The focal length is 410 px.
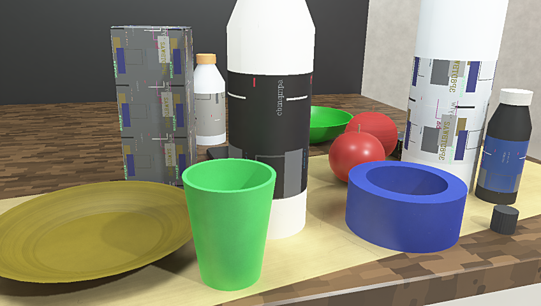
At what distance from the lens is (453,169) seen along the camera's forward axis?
0.464 meters

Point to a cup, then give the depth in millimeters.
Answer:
(229, 219), 275 millimeters

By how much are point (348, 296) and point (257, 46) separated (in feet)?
0.672

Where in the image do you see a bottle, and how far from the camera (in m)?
(505, 148), 0.437 m

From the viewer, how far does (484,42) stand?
0.421 m

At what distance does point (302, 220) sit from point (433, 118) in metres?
0.194

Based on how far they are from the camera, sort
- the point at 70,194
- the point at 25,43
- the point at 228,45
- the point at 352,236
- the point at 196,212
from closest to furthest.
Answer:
the point at 196,212
the point at 228,45
the point at 352,236
the point at 70,194
the point at 25,43

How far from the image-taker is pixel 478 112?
0.447 m

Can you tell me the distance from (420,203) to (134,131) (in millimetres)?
292

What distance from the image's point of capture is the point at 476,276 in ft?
1.116

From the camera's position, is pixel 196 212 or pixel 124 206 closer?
pixel 196 212

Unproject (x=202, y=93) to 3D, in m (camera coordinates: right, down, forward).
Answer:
(-0.104, -0.091, 0.623)

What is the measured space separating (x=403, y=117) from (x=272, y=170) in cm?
63.2

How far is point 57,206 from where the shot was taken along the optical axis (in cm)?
39.9

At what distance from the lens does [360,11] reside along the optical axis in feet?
3.516

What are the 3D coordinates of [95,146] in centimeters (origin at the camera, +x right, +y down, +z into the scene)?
(-27.3, -1.0, 63.4)

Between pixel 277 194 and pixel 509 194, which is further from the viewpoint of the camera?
pixel 509 194

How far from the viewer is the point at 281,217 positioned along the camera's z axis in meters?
0.370

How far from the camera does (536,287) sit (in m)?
1.414
